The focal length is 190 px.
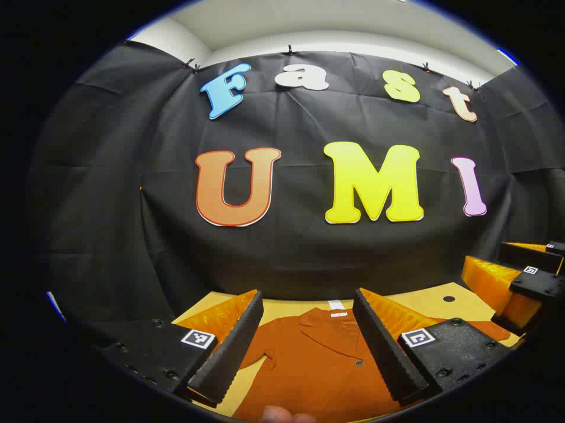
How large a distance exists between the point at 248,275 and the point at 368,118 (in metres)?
0.768

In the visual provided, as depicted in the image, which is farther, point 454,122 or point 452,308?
point 454,122

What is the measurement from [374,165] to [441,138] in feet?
1.226

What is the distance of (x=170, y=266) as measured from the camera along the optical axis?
65.4cm

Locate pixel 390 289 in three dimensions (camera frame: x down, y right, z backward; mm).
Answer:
(335, 392, -559)

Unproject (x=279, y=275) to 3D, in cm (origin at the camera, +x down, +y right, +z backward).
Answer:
(23.9, -1.6, -59.1)

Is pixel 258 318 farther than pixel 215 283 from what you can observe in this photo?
No

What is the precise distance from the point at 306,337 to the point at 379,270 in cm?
34.8

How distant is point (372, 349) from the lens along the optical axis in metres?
0.072

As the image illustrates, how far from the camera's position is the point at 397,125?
537 mm

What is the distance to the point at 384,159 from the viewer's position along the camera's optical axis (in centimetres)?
53.0

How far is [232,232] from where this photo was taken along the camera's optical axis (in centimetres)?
60.0

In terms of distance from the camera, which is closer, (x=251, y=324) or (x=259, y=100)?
(x=251, y=324)

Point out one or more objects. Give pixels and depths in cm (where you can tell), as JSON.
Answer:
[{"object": "light wooden table", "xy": [436, 299], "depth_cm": 44.0}, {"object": "rust-orange collared garment", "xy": [312, 364]}]

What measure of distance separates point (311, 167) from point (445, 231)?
21.35 inches

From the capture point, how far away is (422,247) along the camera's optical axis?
19.82 inches

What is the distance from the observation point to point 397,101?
0.544m

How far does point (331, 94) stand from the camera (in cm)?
58.1
